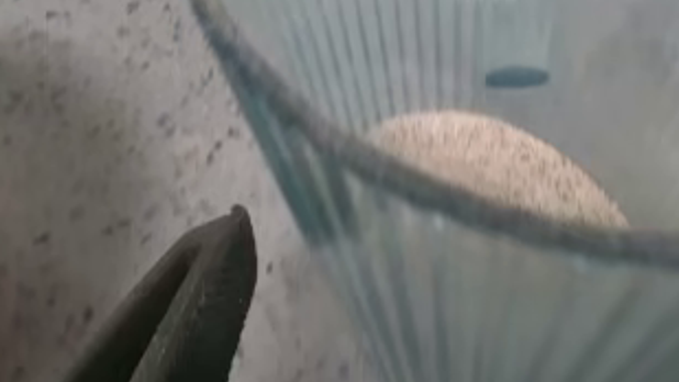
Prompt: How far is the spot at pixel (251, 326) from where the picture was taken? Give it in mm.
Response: Close to 162 millimetres.

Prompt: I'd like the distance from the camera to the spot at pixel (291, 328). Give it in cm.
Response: Around 16.0 centimetres.

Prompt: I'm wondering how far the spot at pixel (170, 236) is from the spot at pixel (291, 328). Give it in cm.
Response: I get 3.9 centimetres.

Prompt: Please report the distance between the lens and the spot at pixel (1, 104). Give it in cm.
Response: The camera is 20.6 centimetres from the spot at pixel (1, 104).

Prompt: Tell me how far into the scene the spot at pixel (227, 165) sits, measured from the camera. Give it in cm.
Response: Roughly 18.7 centimetres from the viewpoint.

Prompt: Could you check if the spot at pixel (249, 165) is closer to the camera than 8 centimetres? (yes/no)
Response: no

